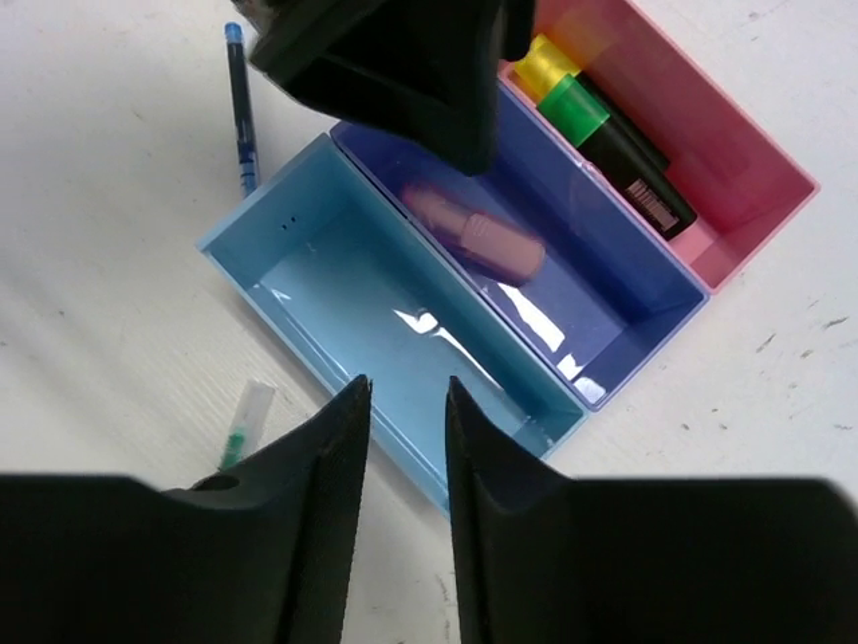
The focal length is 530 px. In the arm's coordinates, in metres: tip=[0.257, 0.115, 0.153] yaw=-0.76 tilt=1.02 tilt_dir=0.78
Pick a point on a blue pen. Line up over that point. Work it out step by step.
Blue pen: pixel (241, 108)
Where the gripper would land: (405, 393)
Offset right in the picture: about -0.096 m
Offset up in the picture: about 0.159 m
Picture right, in the arm's axes = (cos(yaw), sin(yaw)) = (cos(-0.76), sin(-0.76)) = (0.725, -0.689)
Picture up, in the arm's axes = (-sin(yaw), cos(yaw)) = (0.689, 0.725)
Move = offset right * picture right + offset up * picture up = -0.096 * (0.725, -0.689) + 0.159 * (0.689, 0.725) = (0.040, 0.181) m
Target = tip + move = (0.257, 0.115) + (0.040, 0.181) = (0.297, 0.296) m
Length of the move = sqrt(0.040^2 + 0.181^2) = 0.185 m
Lined up before moving (within 0.02 m)? 0.185 >= 0.02, so no
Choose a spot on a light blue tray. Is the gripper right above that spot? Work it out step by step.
Light blue tray: pixel (335, 282)
Where the gripper would land: (405, 393)
Offset right in the picture: about -0.039 m
Offset up in the picture: about 0.060 m
Picture right, in the arm's axes = (cos(yaw), sin(yaw)) = (cos(-0.76), sin(-0.76)) = (0.725, -0.689)
Picture up, in the arm's axes = (-sin(yaw), cos(yaw)) = (0.689, 0.725)
Move = offset right * picture right + offset up * picture up = -0.039 * (0.725, -0.689) + 0.060 * (0.689, 0.725) = (0.013, 0.070) m
Target = tip + move = (0.257, 0.115) + (0.013, 0.070) = (0.270, 0.185) m
Length of the move = sqrt(0.013^2 + 0.070^2) = 0.071 m
Lined up (within 0.02 m)? 0.071 >= 0.02, so no
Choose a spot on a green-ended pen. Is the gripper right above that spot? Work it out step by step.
Green-ended pen: pixel (241, 423)
Where the gripper would land: (405, 393)
Offset right in the picture: about -0.089 m
Offset up in the picture: about -0.017 m
Picture right, in the arm's axes = (cos(yaw), sin(yaw)) = (cos(-0.76), sin(-0.76)) = (0.725, -0.689)
Picture up, in the arm's axes = (-sin(yaw), cos(yaw)) = (0.689, 0.725)
Move = offset right * picture right + offset up * picture up = -0.089 * (0.725, -0.689) + (-0.017) * (0.689, 0.725) = (-0.076, 0.049) m
Target = tip + move = (0.257, 0.115) + (-0.076, 0.049) = (0.181, 0.164) m
Length of the move = sqrt((-0.076)^2 + 0.049^2) = 0.090 m
Lined up (within 0.02 m)? 0.090 >= 0.02, so no
